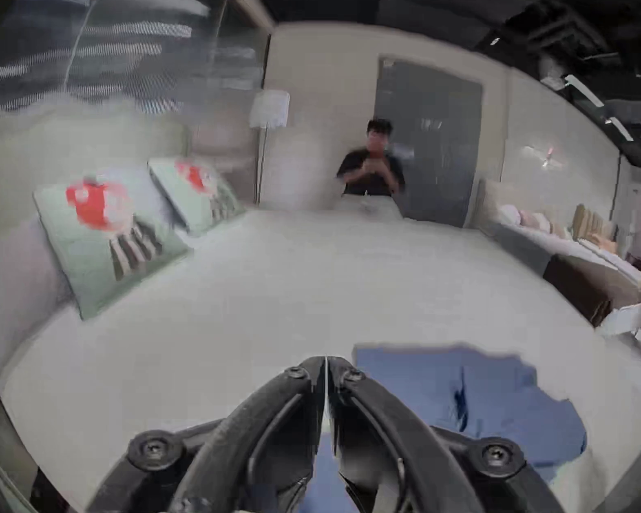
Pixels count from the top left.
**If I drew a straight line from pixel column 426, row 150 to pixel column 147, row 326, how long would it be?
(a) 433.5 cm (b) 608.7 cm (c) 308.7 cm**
(c) 308.7 cm

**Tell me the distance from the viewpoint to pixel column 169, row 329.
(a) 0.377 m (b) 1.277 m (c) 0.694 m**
(a) 0.377 m

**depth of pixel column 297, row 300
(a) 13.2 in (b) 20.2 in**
(b) 20.2 in

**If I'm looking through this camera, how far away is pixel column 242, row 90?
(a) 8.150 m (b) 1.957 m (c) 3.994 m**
(b) 1.957 m

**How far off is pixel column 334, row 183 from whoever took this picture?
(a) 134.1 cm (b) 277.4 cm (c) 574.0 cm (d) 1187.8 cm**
(b) 277.4 cm

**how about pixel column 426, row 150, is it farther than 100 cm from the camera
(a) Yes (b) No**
(a) Yes

